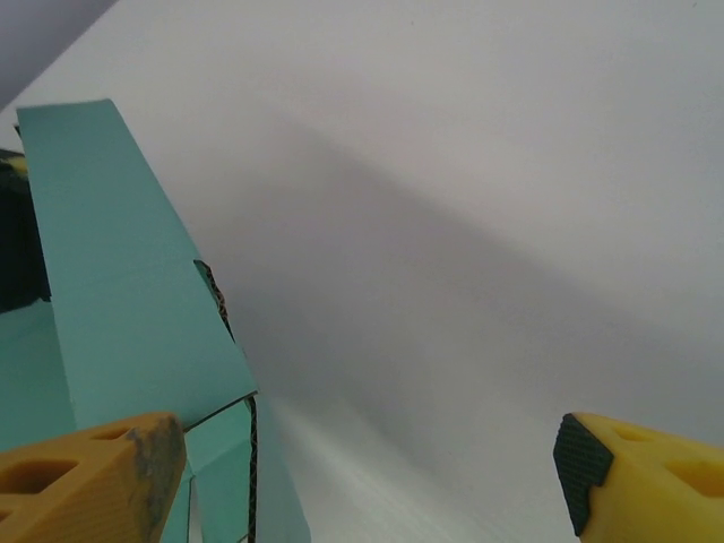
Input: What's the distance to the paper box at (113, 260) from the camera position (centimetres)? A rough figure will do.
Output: 14 cm
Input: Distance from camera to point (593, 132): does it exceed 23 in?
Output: no
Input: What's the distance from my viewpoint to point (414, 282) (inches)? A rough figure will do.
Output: 11 in
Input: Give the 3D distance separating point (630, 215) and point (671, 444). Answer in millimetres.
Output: 203 mm
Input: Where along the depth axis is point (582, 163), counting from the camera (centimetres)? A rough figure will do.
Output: 27 cm
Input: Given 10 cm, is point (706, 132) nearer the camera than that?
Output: no
